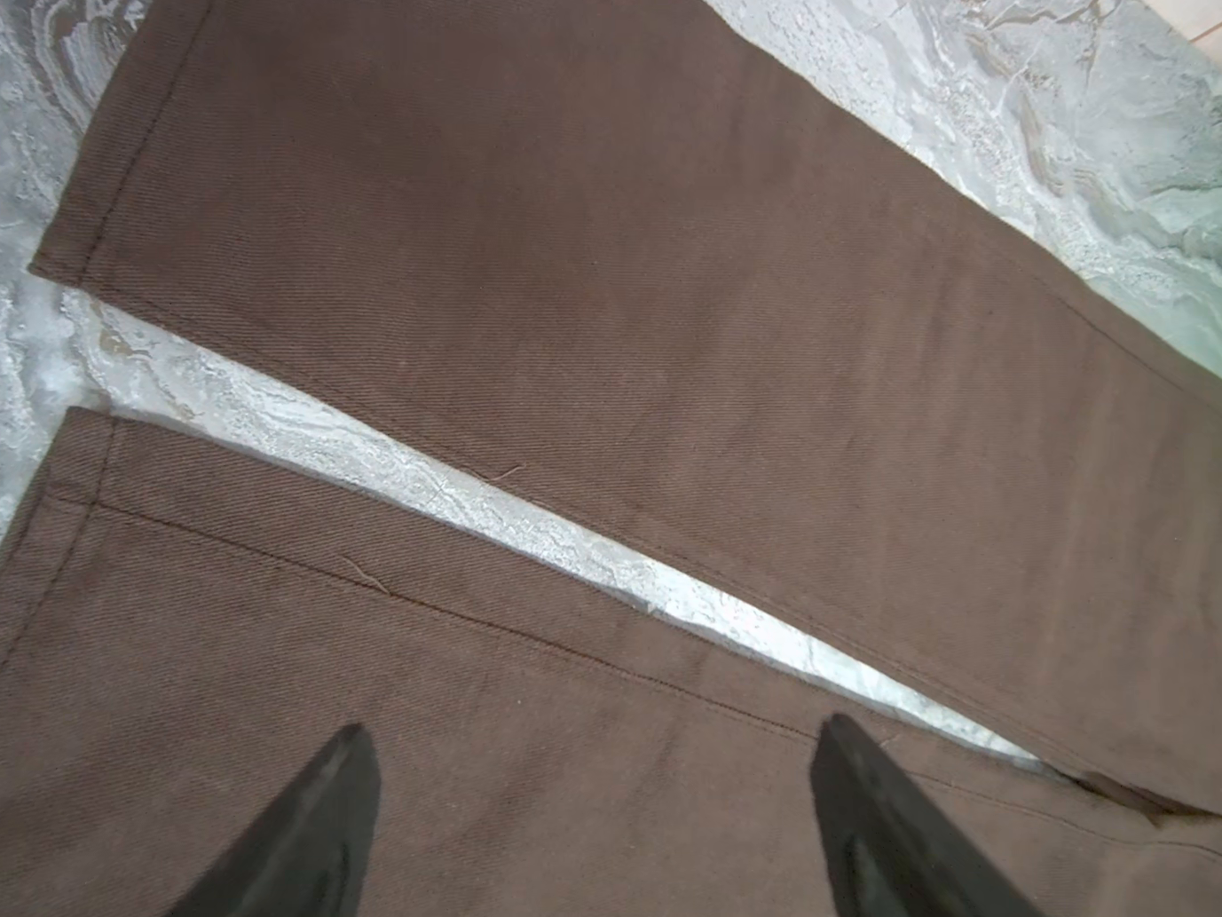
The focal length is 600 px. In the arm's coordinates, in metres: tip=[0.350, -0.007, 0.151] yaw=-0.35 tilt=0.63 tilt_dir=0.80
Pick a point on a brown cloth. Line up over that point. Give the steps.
Brown cloth: pixel (448, 174)
Spot straight below the gripper: (483, 594)
Offset right in the image ≈ -0.016 m
Offset up in the image ≈ 0.152 m
Image right, in the arm's axes = (cos(yaw), sin(yaw)) = (cos(-0.35), sin(-0.35)) = (0.939, -0.343)
Image up, in the arm's axes = (-sin(yaw), cos(yaw)) = (0.343, 0.939)
Move = offset right * image right + offset up * image up = -0.016 * (0.939, -0.343) + 0.152 * (0.343, 0.939) = (0.037, 0.148) m
Target = tip + move = (0.350, -0.007) + (0.037, 0.148) = (0.387, 0.141) m
Length of the move = sqrt(0.037^2 + 0.148^2) = 0.153 m
Lined up to begin with (within 0.02 m)? 0.153 >= 0.02, so no
